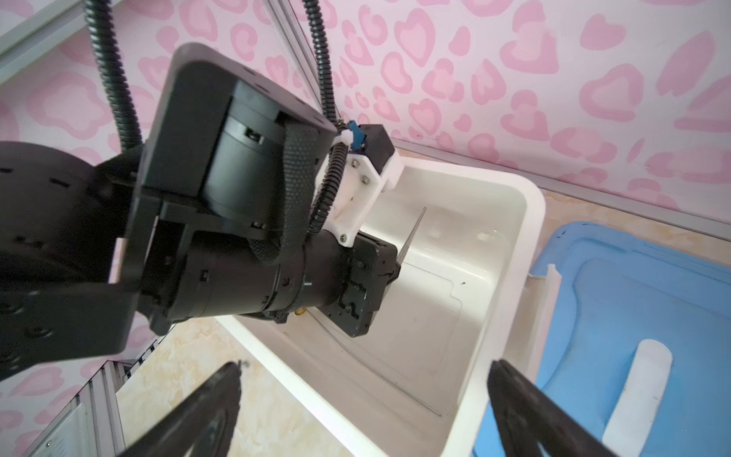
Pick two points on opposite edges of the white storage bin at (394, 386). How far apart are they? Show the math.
Actual size ~ 22.5 cm
Opposite edges: (312, 413), (543, 214)
Size in the image = sqrt((543 - 312)**2 + (413 - 214)**2) = 305 px
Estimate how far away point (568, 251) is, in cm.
32.6
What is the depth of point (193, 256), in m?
0.116
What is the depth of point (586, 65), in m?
0.290
